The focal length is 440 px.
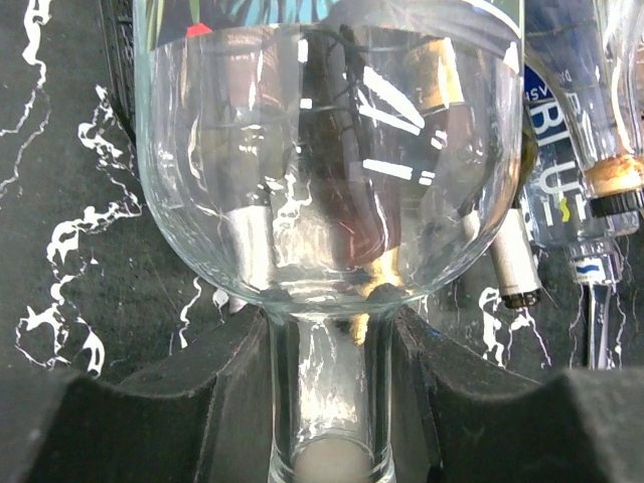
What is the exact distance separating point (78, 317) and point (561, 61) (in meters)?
0.320

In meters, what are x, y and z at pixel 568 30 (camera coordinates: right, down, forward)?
(0.123, -0.105, 0.212)

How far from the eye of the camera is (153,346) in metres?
0.293

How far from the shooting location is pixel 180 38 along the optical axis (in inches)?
3.06

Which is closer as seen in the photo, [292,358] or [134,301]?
[292,358]

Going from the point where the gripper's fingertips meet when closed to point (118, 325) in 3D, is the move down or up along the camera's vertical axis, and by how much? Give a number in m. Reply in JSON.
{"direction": "down", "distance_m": 0.036}

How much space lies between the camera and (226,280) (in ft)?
0.306

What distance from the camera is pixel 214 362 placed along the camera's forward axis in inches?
3.32

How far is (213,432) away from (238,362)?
0.021 m

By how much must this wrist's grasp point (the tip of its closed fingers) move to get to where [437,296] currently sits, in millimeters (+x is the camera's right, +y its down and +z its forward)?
(91, 25, 201)

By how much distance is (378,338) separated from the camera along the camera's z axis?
0.354ft

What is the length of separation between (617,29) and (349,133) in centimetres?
20.5

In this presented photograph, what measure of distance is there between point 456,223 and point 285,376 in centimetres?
5.6

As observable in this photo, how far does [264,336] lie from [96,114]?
0.263 m

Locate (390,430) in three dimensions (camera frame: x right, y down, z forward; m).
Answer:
(0.018, 0.048, 0.109)

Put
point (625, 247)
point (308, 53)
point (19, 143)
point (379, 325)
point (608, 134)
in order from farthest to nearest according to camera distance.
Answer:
point (625, 247), point (19, 143), point (608, 134), point (379, 325), point (308, 53)

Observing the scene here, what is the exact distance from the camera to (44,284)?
281mm

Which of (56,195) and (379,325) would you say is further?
(56,195)

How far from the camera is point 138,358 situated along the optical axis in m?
0.289

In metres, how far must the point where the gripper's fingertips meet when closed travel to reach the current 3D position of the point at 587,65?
0.178

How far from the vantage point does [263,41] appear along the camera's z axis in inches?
2.89

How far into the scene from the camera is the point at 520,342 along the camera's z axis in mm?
366

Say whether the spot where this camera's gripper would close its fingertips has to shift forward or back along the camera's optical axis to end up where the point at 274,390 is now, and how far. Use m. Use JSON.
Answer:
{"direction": "back", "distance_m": 0.034}

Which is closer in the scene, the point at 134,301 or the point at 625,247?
the point at 134,301

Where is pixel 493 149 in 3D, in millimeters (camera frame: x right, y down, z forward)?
(36, -19, 91)

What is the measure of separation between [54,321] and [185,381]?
25.6 centimetres

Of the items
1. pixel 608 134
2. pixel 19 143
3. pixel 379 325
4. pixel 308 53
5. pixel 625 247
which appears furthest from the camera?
pixel 625 247
